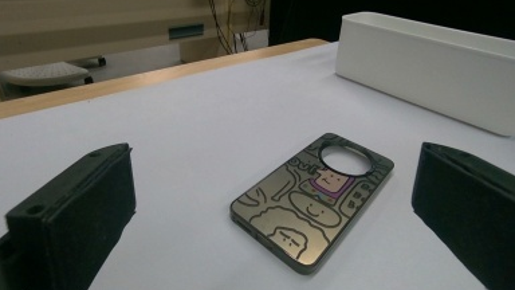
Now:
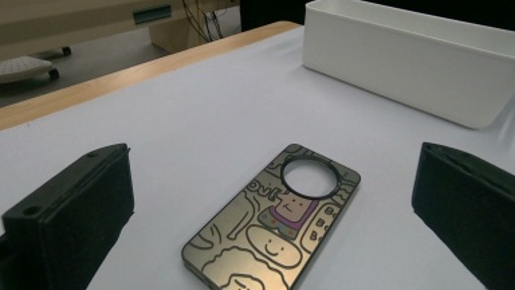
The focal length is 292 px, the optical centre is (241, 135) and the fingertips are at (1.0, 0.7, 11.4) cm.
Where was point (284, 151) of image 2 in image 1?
[321, 137]
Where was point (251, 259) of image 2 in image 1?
[294, 217]
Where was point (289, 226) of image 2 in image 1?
[328, 195]
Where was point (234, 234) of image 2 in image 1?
[277, 196]
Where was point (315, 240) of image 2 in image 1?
[353, 208]
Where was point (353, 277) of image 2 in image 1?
[389, 242]
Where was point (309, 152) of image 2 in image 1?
[344, 140]
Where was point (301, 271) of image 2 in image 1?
[340, 231]
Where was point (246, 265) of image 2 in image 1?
[289, 221]
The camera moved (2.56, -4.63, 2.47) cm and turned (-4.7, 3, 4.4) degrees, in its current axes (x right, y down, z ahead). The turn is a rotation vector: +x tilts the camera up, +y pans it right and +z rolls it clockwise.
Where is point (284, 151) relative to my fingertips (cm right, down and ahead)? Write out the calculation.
Same point in image 1: (321, 137)
Lens distortion: small
Without the rotation = (321, 137) rotated by (4.7, -3, -4.4) degrees = (304, 108)
Shift in y = 108 - 151 = -43 px
Pixels from centre = 108 - 135 = -27 px
Depth = (focal length · move down - pixels from centre · move ahead) / shift = (292 · (-4.63) - (-27) · 2.47) / (-43) = (-1351.96 - (-66.69)) / (-43) = -1285.27 / (-43) = 29.9 cm
Right of the camera = (x - centre x) · depth / focal length = (284 - 241) · 29.9 / 292 = 4.4 cm
Down from the camera = (y - centre y) · depth / focal length = (151 - 135) · 29.9 / 292 = 1.6 cm
Offset = (right, down, depth) - fingertips = (4.4, 1.6, 29.9) - (1.0, 0.7, 11.4) = (3.4, 0.9, 18.5) cm
Between the fingers? no
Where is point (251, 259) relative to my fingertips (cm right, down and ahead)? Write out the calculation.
Same point in image 1: (294, 217)
Lens distortion: small
Without the rotation = (294, 217) rotated by (4.7, -3, -4.4) degrees = (283, 188)
Shift in y = 188 - 259 = -71 px
Pixels from centre = 188 - 135 = 53 px
Depth = (focal length · move down - pixels from centre · move ahead) / shift = (292 · (-4.63) - 53 · 2.47) / (-71) = (-1351.96 - 130.91) / (-71) = -1482.87 / (-71) = 20.9 cm
Right of the camera = (x - centre x) · depth / focal length = (251 - 241) · 20.9 / 292 = 0.7 cm
Down from the camera = (y - centre y) · depth / focal length = (259 - 135) · 20.9 / 292 = 8.9 cm
Offset = (right, down, depth) - fingertips = (0.7, 8.9, 20.9) - (1.0, 0.7, 11.4) = (-0.3, 8.2, 9.5) cm
Between the fingers? no
